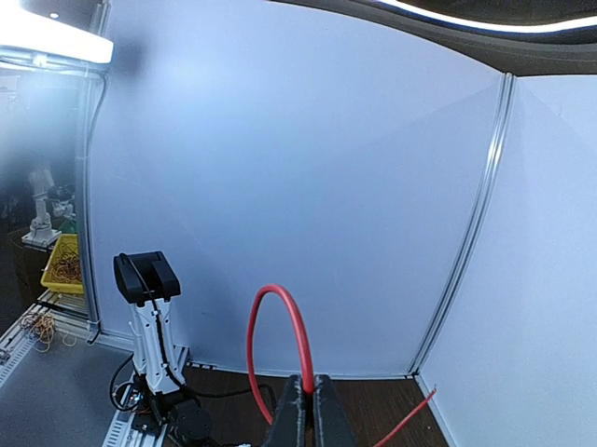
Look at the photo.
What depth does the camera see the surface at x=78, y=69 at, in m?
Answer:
0.47 m
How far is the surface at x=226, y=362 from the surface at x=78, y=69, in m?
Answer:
0.85 m
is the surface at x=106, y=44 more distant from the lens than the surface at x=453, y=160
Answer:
no
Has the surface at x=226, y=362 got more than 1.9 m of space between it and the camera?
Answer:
no
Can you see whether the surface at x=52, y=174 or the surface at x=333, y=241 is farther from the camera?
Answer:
the surface at x=52, y=174
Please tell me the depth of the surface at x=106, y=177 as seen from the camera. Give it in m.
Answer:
0.66 m
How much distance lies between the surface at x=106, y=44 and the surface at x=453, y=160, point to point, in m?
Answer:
0.82 m
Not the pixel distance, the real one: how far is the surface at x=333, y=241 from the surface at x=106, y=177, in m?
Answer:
0.58 m
